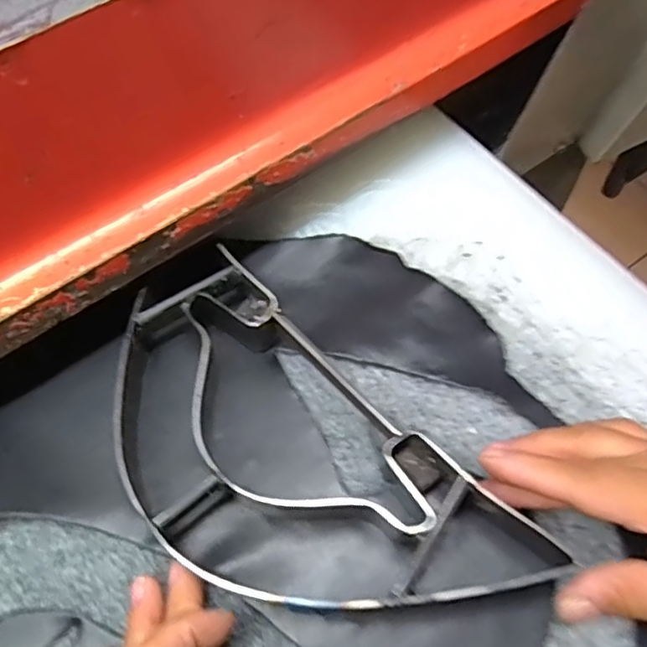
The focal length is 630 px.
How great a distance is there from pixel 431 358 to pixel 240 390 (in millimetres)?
108

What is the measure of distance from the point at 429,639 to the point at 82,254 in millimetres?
243

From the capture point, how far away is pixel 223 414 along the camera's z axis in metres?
0.34

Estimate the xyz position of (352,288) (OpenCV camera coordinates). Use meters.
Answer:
(0.017, -0.021, 0.380)

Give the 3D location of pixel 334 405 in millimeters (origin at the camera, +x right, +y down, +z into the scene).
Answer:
(6, 44, 343)

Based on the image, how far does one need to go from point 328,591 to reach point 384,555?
0.03m

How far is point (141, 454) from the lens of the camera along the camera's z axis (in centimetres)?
32.7

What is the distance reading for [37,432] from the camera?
0.33m

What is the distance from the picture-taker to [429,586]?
293mm

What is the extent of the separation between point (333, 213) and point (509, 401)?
0.16m

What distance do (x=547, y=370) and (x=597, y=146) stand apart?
26.0 centimetres

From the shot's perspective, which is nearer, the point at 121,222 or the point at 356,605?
the point at 356,605

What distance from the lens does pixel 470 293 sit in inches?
14.71

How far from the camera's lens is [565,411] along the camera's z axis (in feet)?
1.10

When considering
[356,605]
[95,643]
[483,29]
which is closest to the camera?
[356,605]

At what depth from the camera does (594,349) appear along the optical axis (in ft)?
1.16

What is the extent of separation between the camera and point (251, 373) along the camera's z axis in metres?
0.35

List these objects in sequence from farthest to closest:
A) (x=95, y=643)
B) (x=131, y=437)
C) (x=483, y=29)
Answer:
(x=483, y=29) → (x=131, y=437) → (x=95, y=643)

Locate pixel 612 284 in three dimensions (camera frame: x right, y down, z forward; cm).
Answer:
(17.1, -2.3, 37.5)

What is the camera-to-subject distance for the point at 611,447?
0.29m

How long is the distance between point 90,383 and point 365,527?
16.6 centimetres

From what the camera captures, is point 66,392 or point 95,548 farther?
point 66,392

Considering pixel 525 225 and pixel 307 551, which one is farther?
pixel 525 225
